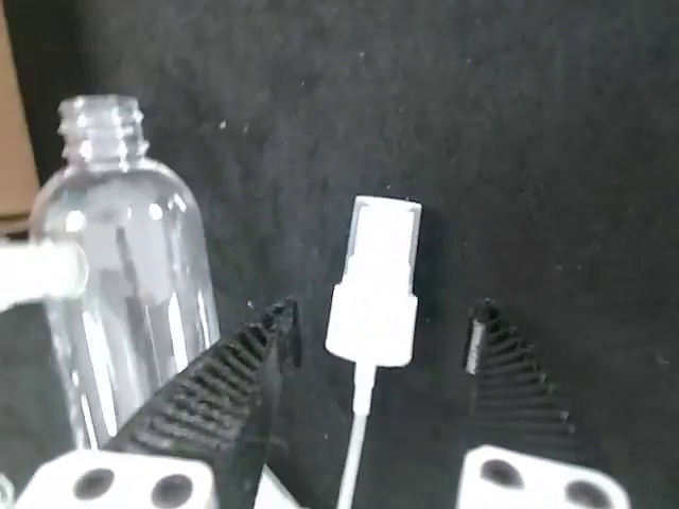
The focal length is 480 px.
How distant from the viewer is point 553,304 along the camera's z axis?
128mm

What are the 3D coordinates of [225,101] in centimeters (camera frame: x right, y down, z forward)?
(-2.9, -4.0, 13.1)

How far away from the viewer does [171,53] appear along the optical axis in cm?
13.1

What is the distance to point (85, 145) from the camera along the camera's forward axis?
111mm

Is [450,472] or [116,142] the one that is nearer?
[116,142]

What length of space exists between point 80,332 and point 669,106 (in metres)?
0.149

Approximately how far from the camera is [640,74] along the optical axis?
11.3cm

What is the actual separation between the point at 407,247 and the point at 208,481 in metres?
0.072

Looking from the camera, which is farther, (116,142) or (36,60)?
(36,60)

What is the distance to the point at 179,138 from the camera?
13.6 cm

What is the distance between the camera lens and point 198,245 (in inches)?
5.12

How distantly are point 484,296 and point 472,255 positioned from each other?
12 millimetres

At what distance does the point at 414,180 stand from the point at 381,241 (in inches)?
0.78

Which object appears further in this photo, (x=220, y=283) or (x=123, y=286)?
(x=220, y=283)

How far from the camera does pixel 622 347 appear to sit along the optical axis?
127 mm

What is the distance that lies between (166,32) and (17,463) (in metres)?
0.158

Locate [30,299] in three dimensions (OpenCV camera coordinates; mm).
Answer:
(-96, 16, 152)

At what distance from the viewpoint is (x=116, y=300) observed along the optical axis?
0.377 ft

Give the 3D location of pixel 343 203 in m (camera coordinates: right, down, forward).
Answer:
(0.003, -0.012, 0.132)

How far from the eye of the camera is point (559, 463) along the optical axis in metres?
0.078

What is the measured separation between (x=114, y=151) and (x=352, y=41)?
64mm
